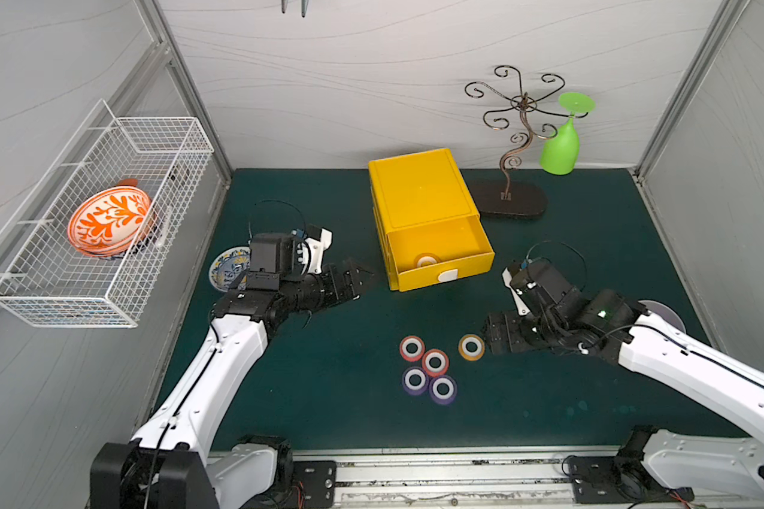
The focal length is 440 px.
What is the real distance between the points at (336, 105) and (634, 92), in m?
0.74
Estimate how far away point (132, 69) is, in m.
0.87
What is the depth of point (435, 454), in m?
0.79
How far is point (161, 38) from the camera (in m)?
0.93
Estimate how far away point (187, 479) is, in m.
0.39
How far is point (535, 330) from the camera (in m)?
0.66
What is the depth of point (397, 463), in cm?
78.4
